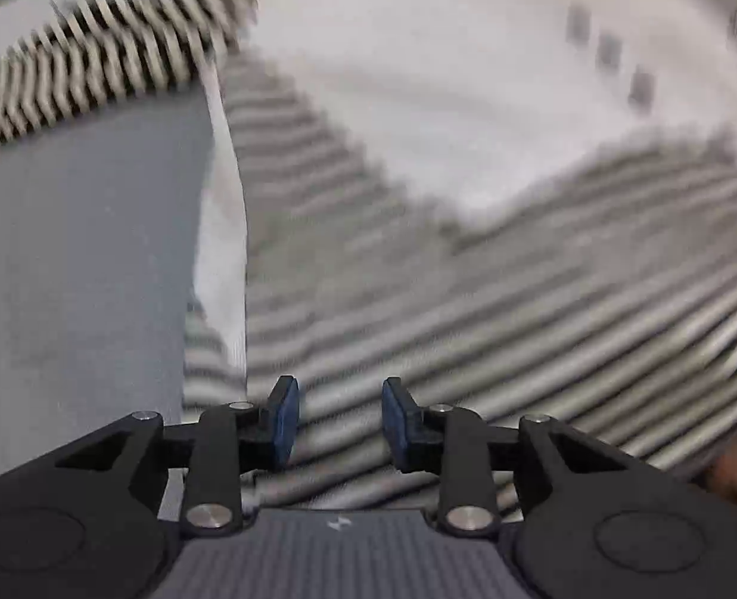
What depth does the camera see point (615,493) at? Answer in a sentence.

Seen from the camera, point (615,493) lies at a depth of 6.4 centimeters.

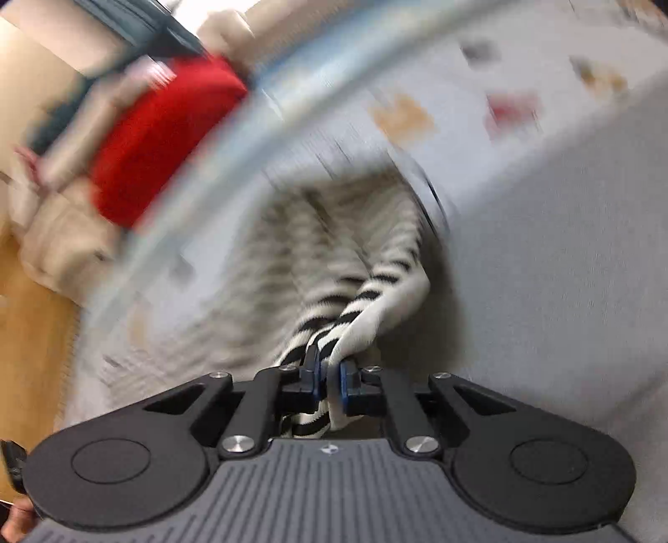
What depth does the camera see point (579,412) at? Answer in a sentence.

Seen from the camera, point (579,412) lies at a depth of 13.9 centimeters.

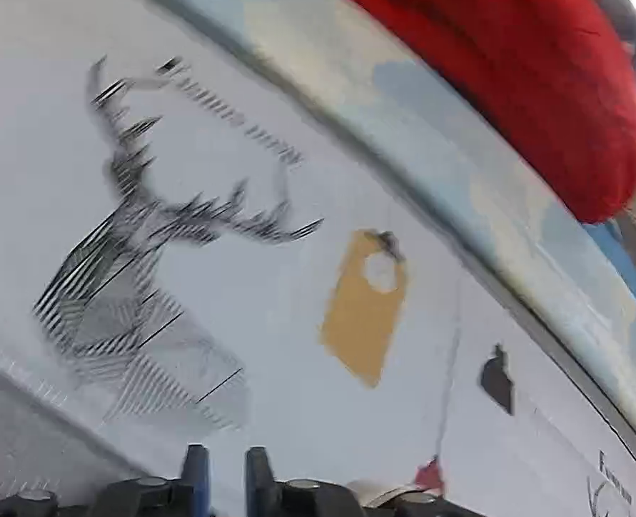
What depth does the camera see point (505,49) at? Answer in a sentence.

Seen from the camera, point (505,49) lies at a depth of 64.7 centimeters.

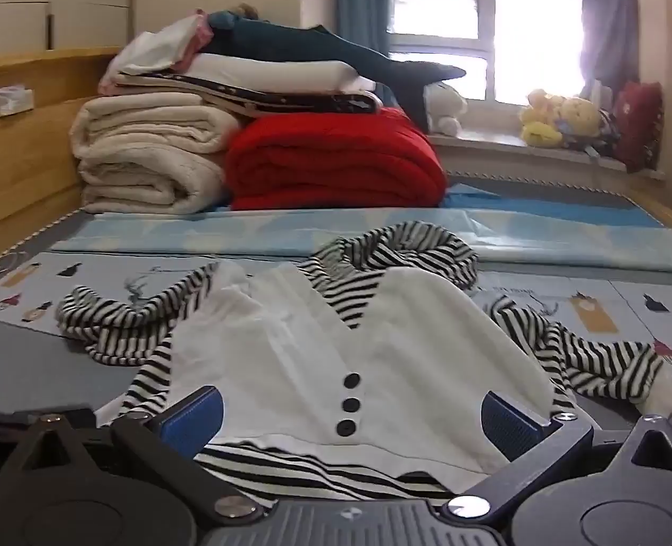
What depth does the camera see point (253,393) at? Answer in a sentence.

Seen from the camera, point (253,393) lies at a depth of 44.5 centimeters.

